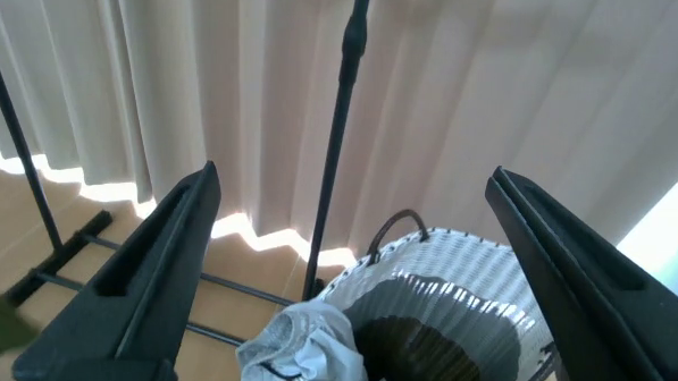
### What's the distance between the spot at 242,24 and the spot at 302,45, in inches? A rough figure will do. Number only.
6

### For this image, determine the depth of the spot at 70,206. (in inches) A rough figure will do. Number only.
46

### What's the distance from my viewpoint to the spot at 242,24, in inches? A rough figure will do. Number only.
34

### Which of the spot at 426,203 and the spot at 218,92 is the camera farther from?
spot at 426,203

